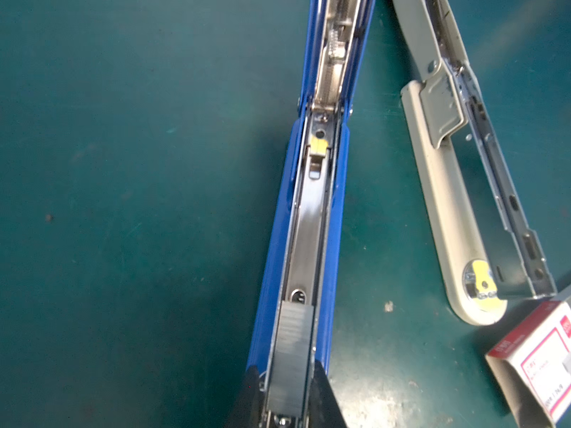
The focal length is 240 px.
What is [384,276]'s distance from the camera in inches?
5.35

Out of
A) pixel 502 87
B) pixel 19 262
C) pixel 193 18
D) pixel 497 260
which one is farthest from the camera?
pixel 502 87

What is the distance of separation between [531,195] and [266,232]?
19.9cm

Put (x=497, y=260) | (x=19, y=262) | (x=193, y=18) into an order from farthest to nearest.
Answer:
(x=193, y=18), (x=497, y=260), (x=19, y=262)

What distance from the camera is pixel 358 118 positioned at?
161mm

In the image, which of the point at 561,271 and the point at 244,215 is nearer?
the point at 244,215

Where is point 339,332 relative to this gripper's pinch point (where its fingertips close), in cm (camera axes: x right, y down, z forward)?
(3.1, 0.1, 3.1)

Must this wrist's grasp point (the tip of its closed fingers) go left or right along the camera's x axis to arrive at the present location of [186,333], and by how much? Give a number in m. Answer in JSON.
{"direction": "left", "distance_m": 0.042}

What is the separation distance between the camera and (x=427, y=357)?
0.130m

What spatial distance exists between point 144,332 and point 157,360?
1.3cm

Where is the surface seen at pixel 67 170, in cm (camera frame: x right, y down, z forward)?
(-10.3, -1.9, 11.2)

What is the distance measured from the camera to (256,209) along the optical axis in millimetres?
128

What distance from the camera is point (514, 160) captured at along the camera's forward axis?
185 mm

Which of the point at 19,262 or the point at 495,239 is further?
the point at 495,239

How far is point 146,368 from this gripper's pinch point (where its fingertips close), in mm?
58

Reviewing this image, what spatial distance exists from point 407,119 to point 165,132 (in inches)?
6.05

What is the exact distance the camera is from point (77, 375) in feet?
0.304

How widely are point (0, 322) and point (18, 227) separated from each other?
0.037 meters

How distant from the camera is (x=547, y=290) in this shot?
4.63 inches

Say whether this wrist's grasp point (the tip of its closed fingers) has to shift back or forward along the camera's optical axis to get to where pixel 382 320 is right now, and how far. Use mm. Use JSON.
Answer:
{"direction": "forward", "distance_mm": 38}

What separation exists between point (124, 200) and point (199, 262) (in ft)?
0.150

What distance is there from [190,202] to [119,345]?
66 millimetres

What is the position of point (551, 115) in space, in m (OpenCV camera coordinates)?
(0.221, -0.077, 0.210)

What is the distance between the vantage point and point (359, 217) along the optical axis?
5.59 inches

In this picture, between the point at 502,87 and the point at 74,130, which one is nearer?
the point at 74,130

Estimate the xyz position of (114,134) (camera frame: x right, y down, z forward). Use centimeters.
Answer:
(-8.7, -3.7, 12.2)

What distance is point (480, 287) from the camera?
14.0 cm
